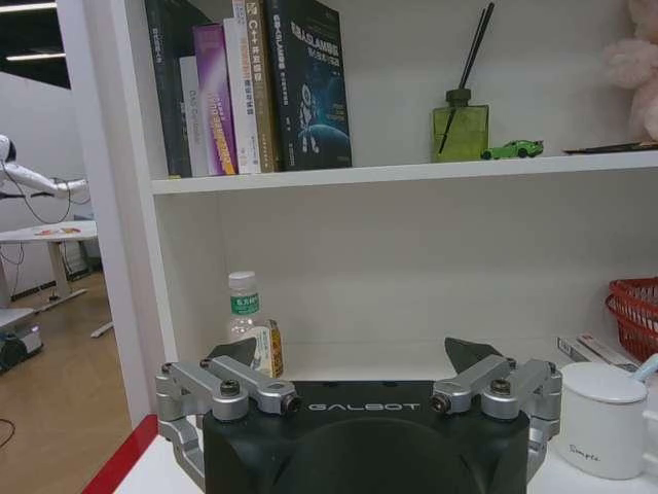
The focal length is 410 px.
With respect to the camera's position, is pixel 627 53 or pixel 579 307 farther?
pixel 579 307

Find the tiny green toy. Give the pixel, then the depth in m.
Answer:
(513, 150), 0.490 m

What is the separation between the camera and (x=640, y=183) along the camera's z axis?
674 mm

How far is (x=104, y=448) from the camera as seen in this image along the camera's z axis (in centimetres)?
161.4

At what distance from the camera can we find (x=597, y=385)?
1.392 ft

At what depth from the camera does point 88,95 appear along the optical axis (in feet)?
2.342

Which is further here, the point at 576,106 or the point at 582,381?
the point at 576,106

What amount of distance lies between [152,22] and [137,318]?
53.7cm

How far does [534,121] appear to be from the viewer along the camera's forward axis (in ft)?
2.181

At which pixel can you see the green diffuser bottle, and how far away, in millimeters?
[460,129], 642 millimeters

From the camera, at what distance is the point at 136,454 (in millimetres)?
680

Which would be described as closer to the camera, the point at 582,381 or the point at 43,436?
the point at 582,381

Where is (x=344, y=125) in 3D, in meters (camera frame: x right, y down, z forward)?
(0.022, -0.208, 0.659)

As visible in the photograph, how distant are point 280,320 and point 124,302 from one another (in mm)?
313

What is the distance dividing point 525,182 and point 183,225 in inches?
22.00

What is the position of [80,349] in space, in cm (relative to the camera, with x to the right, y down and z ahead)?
(-159.5, 61.0, 256.6)

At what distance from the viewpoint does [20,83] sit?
3325 mm

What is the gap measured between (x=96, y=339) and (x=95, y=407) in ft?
3.027

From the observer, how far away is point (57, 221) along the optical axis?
12.738ft
